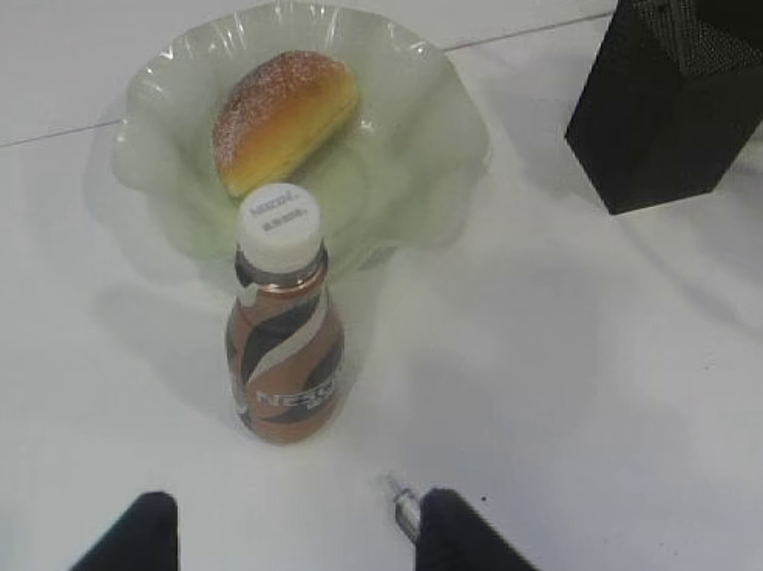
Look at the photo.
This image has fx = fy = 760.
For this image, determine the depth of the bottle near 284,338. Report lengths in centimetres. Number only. 32.1
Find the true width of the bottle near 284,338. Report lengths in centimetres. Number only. 4.5
